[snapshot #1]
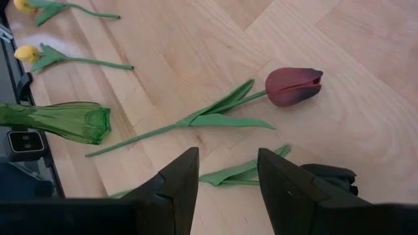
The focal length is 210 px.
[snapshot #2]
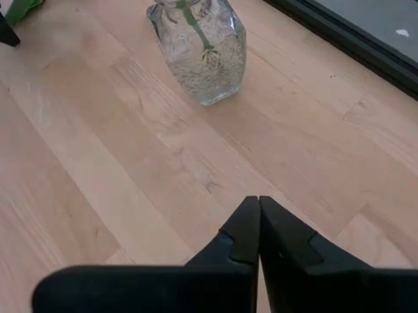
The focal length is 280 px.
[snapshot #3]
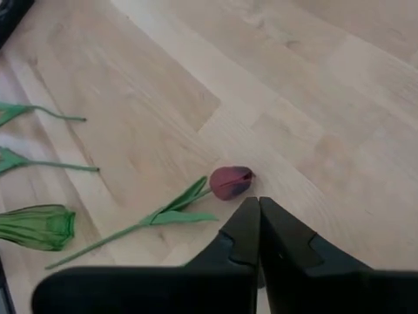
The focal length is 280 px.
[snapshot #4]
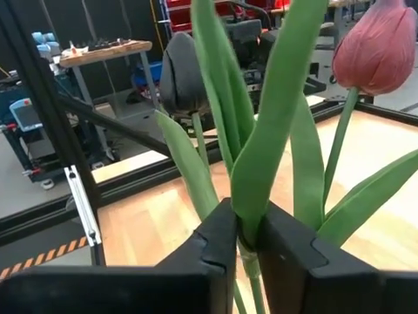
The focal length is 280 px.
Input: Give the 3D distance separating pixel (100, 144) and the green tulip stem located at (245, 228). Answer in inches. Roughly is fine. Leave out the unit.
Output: 107
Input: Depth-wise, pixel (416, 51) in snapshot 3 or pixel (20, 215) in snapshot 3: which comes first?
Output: pixel (416, 51) in snapshot 3
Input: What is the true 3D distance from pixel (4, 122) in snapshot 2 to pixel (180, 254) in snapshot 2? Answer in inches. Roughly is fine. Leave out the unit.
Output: 11
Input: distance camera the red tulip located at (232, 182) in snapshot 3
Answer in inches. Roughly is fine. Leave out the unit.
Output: 11
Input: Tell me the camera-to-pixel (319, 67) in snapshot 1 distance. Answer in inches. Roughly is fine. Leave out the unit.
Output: 8
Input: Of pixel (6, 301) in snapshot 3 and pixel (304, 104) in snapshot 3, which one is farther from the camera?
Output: pixel (6, 301) in snapshot 3
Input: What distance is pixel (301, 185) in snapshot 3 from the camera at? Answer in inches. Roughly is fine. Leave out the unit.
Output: 11
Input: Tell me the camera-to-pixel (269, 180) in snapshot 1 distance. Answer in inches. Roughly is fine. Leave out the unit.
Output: 3
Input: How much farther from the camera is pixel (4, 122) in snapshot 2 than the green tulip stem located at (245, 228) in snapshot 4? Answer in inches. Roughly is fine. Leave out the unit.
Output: 10
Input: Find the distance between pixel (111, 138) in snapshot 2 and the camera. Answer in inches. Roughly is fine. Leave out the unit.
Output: 12
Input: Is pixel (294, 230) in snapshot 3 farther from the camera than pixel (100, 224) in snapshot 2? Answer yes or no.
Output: no
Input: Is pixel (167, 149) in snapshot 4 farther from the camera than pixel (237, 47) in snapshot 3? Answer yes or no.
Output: yes
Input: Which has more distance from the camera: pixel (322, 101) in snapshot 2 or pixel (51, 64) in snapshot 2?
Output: pixel (51, 64) in snapshot 2
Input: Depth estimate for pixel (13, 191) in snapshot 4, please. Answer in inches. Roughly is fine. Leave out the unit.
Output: 97
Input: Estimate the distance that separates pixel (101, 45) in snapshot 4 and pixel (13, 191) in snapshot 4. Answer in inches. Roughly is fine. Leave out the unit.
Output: 58
